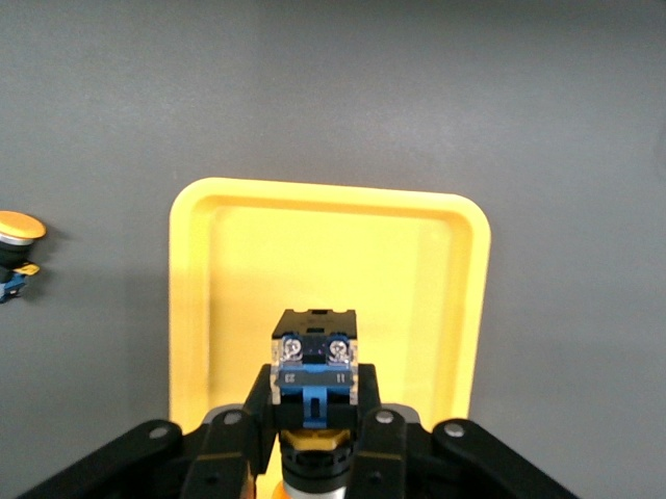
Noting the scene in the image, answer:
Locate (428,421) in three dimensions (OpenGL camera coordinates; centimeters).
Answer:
(9.1, -16.8, -39.5)

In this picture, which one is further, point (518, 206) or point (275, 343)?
point (518, 206)

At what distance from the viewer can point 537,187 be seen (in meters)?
0.364

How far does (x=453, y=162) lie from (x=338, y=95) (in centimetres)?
11.7

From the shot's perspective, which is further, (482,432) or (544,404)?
(544,404)

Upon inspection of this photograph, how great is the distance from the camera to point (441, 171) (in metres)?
0.359

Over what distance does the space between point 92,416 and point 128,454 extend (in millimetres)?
358

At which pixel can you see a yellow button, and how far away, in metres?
(313,366), 0.131 metres

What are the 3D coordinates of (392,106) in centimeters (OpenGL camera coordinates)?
(4.9, 12.6, -34.9)

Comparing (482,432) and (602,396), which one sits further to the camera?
(602,396)

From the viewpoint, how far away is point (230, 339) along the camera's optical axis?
0.375m

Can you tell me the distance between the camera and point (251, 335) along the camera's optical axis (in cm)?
37.5

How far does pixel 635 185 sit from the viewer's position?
36.7 centimetres

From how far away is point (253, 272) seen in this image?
36.6cm

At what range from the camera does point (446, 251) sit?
36.9cm

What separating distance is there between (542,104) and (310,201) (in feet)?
0.730

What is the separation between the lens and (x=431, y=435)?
0.112 metres

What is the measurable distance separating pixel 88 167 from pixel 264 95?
0.167 metres
